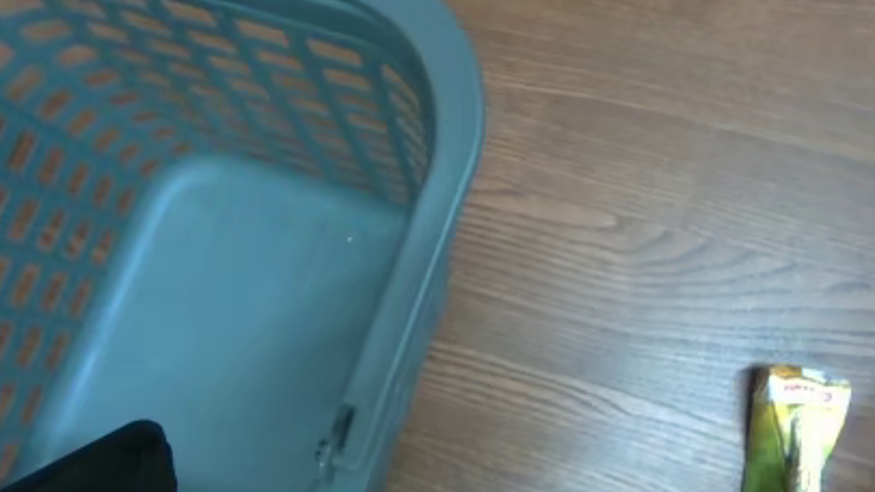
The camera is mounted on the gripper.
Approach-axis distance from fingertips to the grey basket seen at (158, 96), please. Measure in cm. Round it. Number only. 34
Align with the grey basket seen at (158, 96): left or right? left
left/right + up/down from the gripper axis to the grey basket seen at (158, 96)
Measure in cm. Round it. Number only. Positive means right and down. -22, 5
